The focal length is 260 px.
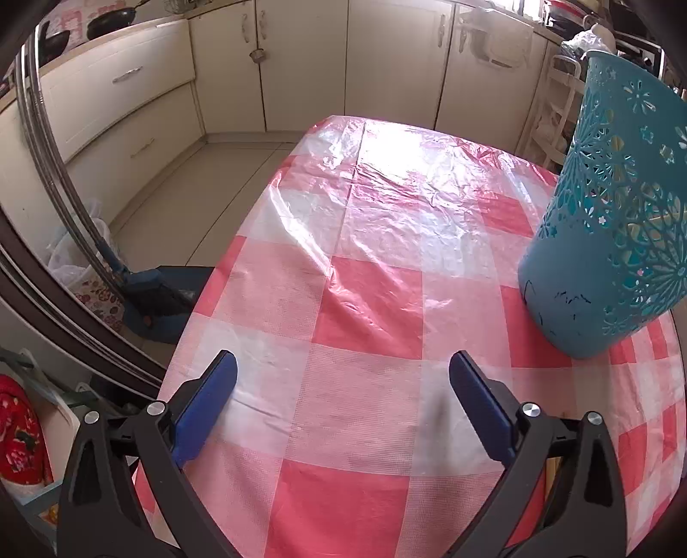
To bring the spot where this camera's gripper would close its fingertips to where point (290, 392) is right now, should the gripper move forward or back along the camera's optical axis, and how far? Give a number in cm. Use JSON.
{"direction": "back", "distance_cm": 2.2}

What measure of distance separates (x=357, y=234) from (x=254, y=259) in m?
0.07

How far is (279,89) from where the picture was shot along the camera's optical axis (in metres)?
0.88

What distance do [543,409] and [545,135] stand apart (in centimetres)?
95.1

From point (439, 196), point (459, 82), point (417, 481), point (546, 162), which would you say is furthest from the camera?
point (459, 82)

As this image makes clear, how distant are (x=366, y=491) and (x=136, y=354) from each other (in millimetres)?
391

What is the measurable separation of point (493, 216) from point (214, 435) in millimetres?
242

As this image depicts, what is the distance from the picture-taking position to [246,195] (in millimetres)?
879

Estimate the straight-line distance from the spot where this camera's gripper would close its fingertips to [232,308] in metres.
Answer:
0.06

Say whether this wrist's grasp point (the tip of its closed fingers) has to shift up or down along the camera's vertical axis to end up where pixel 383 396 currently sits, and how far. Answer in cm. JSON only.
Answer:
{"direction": "down", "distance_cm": 1.8}

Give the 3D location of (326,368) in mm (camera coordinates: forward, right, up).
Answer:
(117, -7, -41)

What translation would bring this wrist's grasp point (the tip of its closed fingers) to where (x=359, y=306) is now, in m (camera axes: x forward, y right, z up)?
(0.007, 0.009, 0.020)

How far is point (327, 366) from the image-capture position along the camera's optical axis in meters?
0.12

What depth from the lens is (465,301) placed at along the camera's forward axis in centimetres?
14.2

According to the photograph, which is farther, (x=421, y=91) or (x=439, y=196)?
(x=421, y=91)

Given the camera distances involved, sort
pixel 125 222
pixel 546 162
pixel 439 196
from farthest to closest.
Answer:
pixel 125 222 > pixel 546 162 > pixel 439 196

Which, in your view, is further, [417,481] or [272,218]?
[272,218]

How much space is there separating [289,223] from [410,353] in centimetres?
10.9

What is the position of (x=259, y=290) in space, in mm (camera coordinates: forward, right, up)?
(139, -45, -6)

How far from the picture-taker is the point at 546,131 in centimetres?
58.3

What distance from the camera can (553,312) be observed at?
117 millimetres

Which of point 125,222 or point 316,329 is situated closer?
point 316,329

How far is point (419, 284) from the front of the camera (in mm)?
148

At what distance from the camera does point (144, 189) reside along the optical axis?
856 mm

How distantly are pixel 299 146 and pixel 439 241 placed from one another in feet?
0.55

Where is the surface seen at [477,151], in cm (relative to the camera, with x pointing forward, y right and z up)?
(26.4, 16.5, 15.4)

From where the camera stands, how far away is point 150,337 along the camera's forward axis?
0.52 m
